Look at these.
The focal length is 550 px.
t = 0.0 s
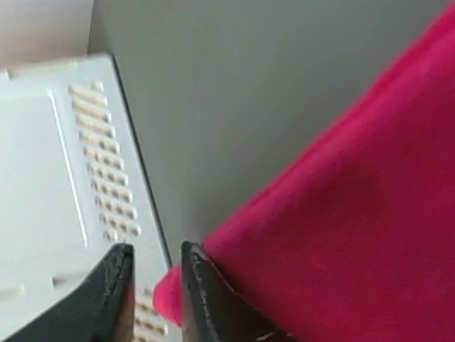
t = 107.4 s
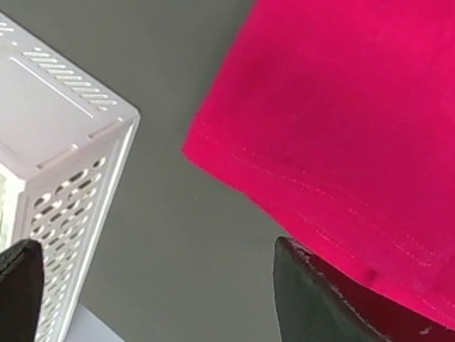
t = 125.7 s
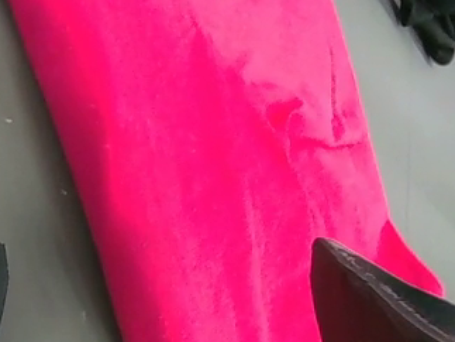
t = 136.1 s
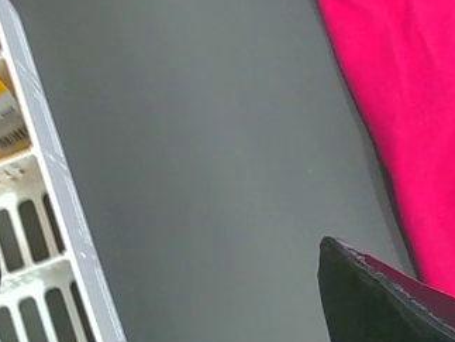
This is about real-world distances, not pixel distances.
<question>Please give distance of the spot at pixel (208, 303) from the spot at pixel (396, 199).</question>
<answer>0.176m</answer>
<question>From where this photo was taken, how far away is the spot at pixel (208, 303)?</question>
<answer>0.456m</answer>
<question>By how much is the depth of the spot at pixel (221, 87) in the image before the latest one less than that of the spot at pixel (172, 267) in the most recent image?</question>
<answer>0.231m</answer>
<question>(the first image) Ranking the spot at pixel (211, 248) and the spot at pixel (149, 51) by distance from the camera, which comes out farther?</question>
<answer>the spot at pixel (149, 51)</answer>
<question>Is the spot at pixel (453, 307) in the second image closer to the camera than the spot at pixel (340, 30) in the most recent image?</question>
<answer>yes</answer>
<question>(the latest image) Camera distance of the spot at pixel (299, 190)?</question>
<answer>0.479m</answer>
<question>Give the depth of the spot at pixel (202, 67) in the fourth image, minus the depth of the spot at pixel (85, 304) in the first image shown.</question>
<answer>0.401m</answer>
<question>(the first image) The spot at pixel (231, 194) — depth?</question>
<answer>0.128m</answer>
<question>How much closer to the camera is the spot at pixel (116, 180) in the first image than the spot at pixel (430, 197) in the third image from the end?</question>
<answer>0.034m</answer>
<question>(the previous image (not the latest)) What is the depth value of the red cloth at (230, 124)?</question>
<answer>0.228m</answer>
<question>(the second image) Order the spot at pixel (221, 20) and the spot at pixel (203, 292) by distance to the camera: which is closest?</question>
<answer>the spot at pixel (221, 20)</answer>
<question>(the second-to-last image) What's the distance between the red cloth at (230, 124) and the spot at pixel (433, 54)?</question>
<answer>0.301m</answer>
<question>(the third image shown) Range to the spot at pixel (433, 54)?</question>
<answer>0.470m</answer>
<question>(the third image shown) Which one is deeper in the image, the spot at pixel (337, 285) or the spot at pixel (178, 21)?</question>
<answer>the spot at pixel (178, 21)</answer>
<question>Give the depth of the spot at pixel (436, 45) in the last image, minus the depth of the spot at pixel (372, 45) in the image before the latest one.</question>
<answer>0.116m</answer>
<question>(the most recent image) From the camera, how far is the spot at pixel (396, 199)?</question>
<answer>0.473m</answer>
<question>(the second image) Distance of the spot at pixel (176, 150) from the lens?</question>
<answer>0.299m</answer>
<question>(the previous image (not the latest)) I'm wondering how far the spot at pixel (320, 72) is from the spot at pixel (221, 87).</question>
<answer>0.099m</answer>
